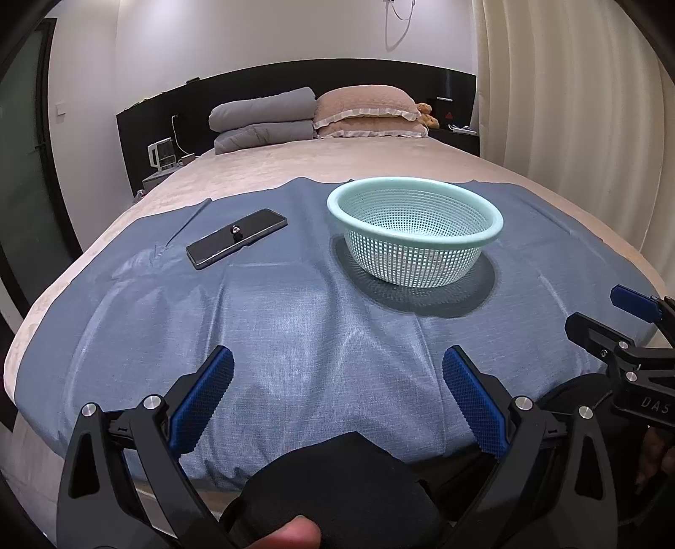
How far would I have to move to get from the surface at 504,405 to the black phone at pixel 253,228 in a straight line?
about 38.9 cm
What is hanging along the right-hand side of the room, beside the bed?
A long curtain
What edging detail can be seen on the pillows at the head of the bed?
A ruffled trim
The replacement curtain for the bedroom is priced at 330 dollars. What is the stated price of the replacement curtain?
The replacement curtain is priced at 330 dollars.
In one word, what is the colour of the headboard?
Black
